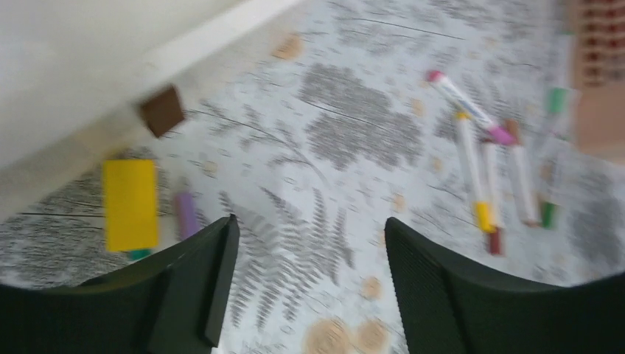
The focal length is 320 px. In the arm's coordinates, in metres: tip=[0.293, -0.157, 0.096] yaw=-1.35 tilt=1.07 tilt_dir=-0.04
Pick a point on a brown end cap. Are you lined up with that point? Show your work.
Brown end cap: pixel (159, 110)
Going straight down, the gripper lands at: (258, 221)
Error right in the image: about -0.068 m
Error up in the image: about 0.054 m
Image right, in the arm's axes = (cos(yaw), sin(yaw)) = (cos(-1.35), sin(-1.35)) = (0.219, -0.976)
Image up, in the arm's axes = (-sin(yaw), cos(yaw)) = (0.976, 0.219)
Move = error right * image right + error up * image up = -0.068 * (0.219, -0.976) + 0.054 * (0.976, 0.219) = (0.038, 0.078) m
Goal = tip + move = (0.293, -0.157) + (0.038, 0.078) = (0.331, -0.079) m
Distance to move = sqrt(0.038^2 + 0.078^2) = 0.087 m
Lined up (within 0.02 m)? 0.087 >= 0.02, so no
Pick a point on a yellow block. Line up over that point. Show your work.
Yellow block: pixel (129, 175)
Going straight down, the gripper lands at: (258, 221)
Error right in the image: about -0.082 m
Error up in the image: about 0.024 m
Image right, in the arm's axes = (cos(yaw), sin(yaw)) = (cos(-1.35), sin(-1.35)) = (0.219, -0.976)
Image up, in the arm's axes = (-sin(yaw), cos(yaw)) = (0.976, 0.219)
Move = error right * image right + error up * image up = -0.082 * (0.219, -0.976) + 0.024 * (0.976, 0.219) = (0.005, 0.085) m
Goal = tip + move = (0.293, -0.157) + (0.005, 0.085) = (0.298, -0.072) m
Distance to move = sqrt(0.005^2 + 0.085^2) = 0.085 m
Lined up before the move (within 0.02 m)? 0.085 >= 0.02, so no
